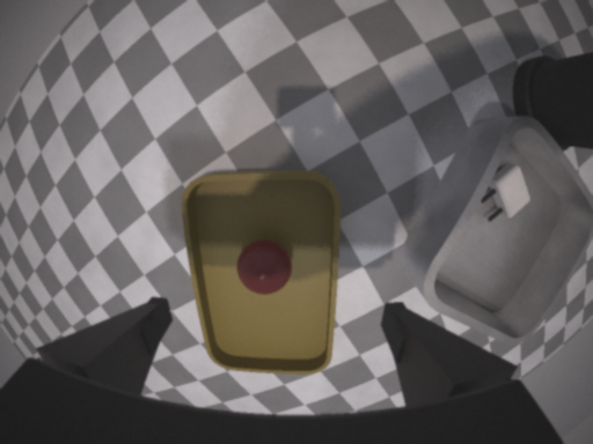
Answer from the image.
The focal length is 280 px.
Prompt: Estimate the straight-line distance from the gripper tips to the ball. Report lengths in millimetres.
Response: 57

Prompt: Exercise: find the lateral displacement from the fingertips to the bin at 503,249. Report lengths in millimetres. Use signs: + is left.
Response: -203

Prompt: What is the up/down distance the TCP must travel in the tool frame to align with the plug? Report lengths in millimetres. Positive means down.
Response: -49

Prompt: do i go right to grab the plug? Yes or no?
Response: Yes.

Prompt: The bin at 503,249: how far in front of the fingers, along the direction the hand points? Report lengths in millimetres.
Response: 86

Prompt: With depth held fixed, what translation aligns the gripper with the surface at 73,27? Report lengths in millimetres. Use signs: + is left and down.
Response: +213, -216

